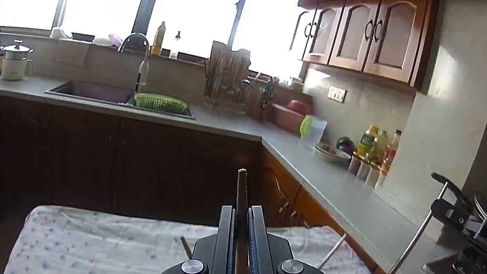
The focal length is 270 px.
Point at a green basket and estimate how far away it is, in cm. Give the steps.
Location: (158, 103)
Opposite edges: (133, 99), (188, 107)
Apparent span = √((188 - 133)² + (107 - 99)²) = 56 px
True span ≈ 28.8 cm
Depth = focal length · true span / apparent span = 270 · 28.8 / 56 = 138.9 cm
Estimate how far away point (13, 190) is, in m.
1.069
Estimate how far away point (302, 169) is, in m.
1.063
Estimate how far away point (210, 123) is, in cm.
134.9
